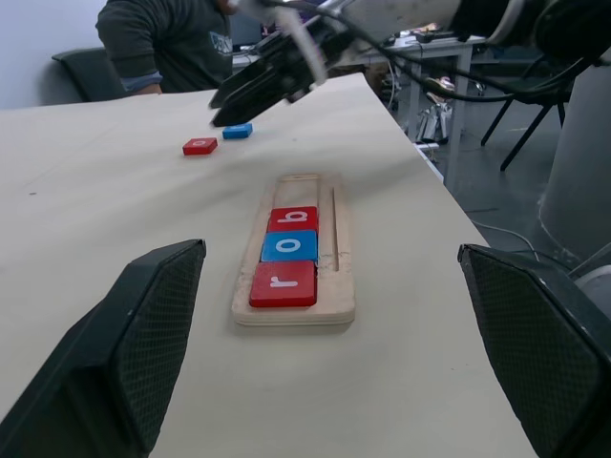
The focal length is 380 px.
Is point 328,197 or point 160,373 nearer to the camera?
point 160,373

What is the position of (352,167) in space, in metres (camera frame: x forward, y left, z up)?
(0.337, -0.041, 0.055)

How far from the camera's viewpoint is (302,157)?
0.366 m

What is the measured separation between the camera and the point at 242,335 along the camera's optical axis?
0.178 metres

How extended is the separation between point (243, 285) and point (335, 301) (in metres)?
0.050

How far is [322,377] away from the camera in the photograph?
154 millimetres

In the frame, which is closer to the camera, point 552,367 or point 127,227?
point 552,367

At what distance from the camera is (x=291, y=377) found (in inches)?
6.11

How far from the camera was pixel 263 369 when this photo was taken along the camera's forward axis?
160 millimetres

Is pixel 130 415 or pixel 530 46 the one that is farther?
pixel 530 46

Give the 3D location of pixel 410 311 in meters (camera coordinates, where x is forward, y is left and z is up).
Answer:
(0.181, -0.050, -0.040)

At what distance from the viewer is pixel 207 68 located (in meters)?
1.087

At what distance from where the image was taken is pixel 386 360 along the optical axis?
158 mm

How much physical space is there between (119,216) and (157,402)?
256 millimetres

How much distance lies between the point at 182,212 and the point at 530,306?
260 millimetres

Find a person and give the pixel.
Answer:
(162, 49)

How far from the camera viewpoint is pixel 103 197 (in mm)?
330

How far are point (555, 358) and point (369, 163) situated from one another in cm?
28.7
